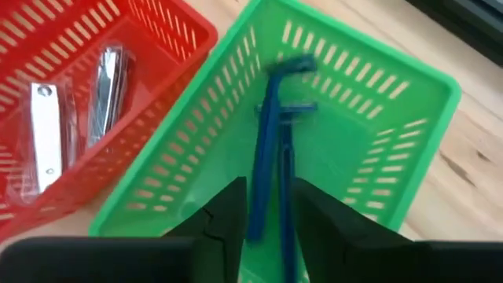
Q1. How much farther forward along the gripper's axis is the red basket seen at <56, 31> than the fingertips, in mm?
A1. 88 millimeters.

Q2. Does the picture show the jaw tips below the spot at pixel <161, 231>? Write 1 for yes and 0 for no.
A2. 0.

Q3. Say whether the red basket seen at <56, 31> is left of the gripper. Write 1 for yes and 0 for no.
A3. 1

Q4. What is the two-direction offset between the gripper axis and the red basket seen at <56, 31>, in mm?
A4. 139 millimeters to the left, 66 millimeters up.

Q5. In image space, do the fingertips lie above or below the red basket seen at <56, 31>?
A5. Below.

